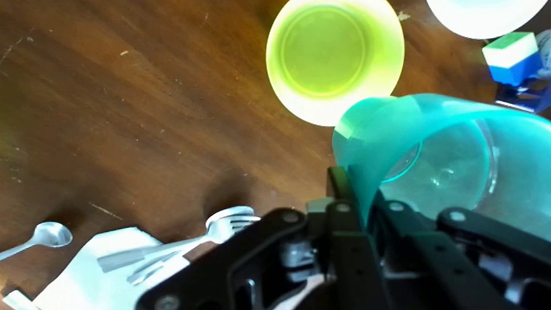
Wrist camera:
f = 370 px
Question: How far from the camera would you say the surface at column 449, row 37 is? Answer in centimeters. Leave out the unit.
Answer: 36.5

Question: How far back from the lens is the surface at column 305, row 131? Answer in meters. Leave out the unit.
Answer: 0.378

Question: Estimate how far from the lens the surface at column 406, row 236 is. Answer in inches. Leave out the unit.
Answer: 4.0

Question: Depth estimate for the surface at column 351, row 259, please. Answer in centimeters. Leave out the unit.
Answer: 9.3

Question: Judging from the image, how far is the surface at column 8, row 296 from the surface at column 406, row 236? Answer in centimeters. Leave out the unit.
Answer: 44.6

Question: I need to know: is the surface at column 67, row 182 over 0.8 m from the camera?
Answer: no

